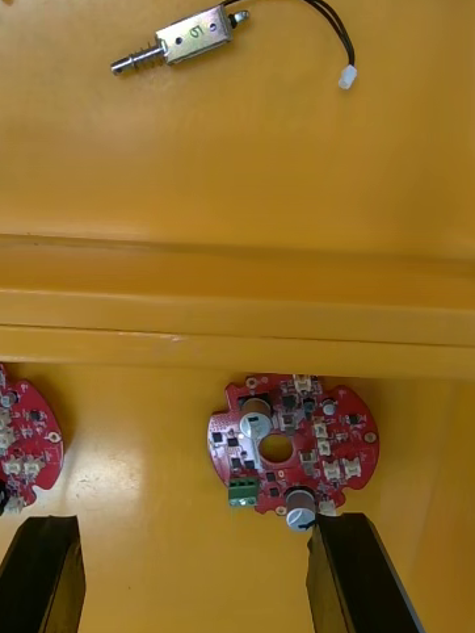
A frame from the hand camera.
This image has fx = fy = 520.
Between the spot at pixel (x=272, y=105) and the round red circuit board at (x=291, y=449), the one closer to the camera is the spot at pixel (x=272, y=105).
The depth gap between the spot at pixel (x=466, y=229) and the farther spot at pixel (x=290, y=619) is 8.4 centimetres.
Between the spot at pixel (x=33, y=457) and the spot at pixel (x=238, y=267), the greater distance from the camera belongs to the spot at pixel (x=33, y=457).
